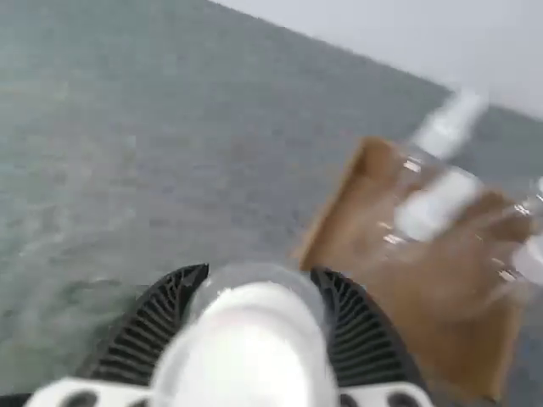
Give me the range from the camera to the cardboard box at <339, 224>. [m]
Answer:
~0.361m
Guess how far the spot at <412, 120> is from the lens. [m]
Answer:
~0.414m
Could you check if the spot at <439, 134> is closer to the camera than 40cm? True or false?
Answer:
True
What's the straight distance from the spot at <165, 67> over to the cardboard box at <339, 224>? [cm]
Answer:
~24.5cm
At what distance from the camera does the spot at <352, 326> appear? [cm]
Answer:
~9.8cm
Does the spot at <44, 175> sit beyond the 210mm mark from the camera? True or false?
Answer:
True
